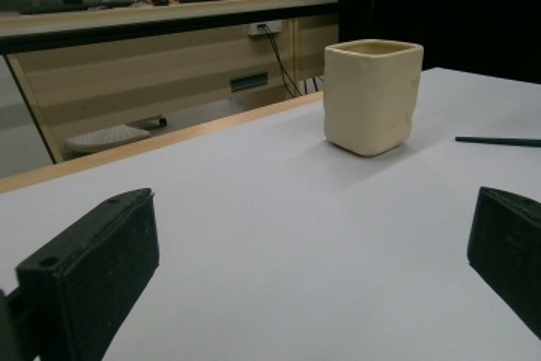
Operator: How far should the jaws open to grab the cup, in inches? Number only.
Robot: 3.8
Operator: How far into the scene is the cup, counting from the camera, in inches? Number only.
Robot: 11.8
